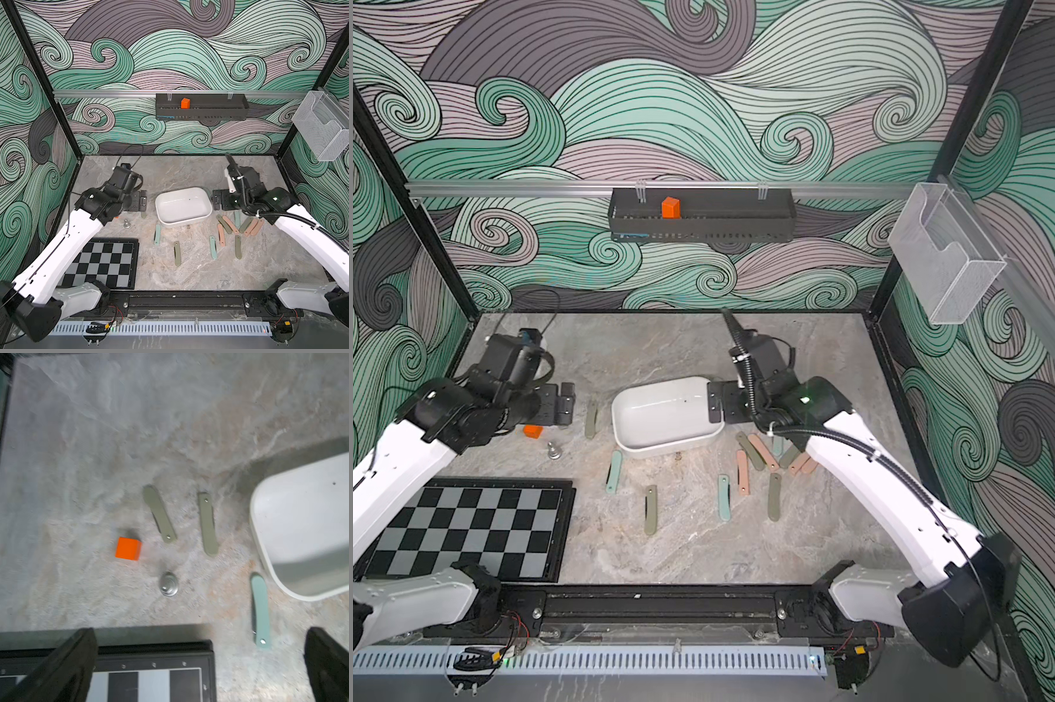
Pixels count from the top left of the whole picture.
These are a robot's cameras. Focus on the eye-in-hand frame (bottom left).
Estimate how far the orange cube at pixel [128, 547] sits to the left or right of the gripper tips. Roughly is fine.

left by 10 cm

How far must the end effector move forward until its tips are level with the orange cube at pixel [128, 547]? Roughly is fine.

20 cm

